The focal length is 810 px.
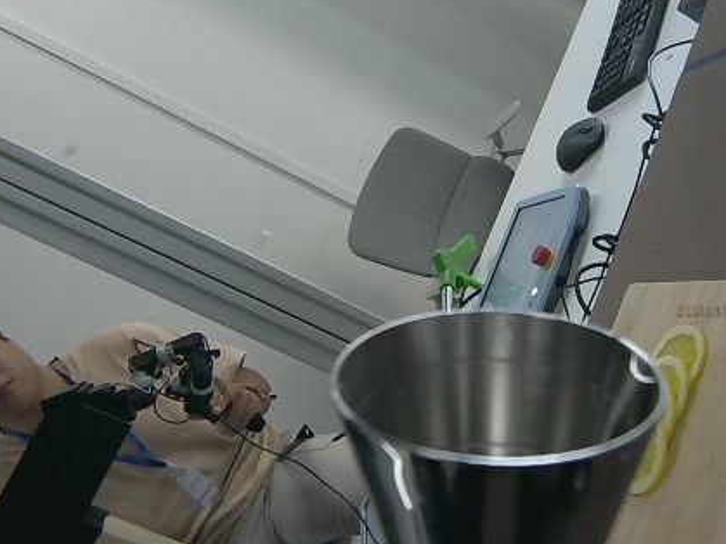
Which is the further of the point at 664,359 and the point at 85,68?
the point at 85,68

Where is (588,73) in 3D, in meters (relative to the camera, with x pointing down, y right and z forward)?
(-0.349, 0.395, 1.374)

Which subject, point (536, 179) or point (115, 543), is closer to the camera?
point (115, 543)

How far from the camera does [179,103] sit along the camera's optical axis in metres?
2.628

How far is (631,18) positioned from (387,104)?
5.202 feet

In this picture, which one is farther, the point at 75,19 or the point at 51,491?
the point at 75,19

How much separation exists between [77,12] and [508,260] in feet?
6.285

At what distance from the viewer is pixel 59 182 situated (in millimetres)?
648

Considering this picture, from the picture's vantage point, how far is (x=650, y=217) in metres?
0.745

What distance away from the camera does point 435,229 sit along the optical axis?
7.573ft

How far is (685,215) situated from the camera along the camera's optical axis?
2.263 feet

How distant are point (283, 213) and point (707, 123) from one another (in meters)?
2.047

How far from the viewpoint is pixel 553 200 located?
119.5cm

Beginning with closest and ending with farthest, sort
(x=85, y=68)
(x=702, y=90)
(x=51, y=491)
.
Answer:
(x=702, y=90) < (x=51, y=491) < (x=85, y=68)

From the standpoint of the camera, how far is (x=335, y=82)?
2.758 meters

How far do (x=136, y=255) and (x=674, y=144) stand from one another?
508 mm

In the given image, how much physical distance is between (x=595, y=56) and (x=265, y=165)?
148.4cm

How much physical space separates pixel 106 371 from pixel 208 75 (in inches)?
47.09

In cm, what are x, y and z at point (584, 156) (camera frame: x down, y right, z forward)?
(-17.8, 34.3, 121.9)

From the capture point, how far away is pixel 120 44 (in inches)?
102.63

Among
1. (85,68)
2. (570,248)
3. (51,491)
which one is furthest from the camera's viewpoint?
(85,68)

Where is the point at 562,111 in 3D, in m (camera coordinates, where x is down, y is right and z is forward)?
(-0.291, 0.361, 1.426)

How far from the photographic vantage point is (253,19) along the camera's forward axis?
2.711 metres
